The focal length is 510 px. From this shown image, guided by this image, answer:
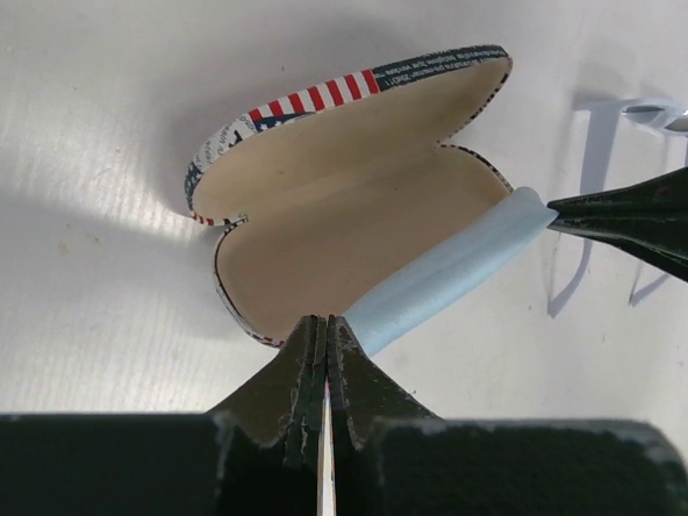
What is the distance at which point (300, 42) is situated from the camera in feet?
0.71

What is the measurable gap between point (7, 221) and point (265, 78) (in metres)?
0.11

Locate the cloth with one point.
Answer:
(448,269)

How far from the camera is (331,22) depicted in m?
0.23

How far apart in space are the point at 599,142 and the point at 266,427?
36.6 centimetres

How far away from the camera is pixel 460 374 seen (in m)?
0.32

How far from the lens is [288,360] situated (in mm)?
103

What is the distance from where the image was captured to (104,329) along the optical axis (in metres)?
0.19

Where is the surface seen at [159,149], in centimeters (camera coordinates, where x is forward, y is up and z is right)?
(19.2, 4.1, -7.0)

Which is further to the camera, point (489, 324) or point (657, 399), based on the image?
point (657, 399)

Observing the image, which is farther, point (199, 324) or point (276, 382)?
point (199, 324)

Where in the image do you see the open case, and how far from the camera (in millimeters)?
[356,202], 236 millimeters

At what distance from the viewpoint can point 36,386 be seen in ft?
0.60

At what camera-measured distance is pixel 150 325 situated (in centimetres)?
20.3

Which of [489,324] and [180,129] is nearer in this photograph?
[180,129]

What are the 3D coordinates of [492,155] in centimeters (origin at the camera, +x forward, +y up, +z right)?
(30.0, 6.1, 8.9)

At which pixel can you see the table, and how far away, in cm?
(7, 157), 16.5 cm

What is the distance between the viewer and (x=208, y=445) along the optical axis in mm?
31

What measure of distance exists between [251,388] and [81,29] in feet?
0.49

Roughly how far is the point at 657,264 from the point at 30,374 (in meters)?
0.25
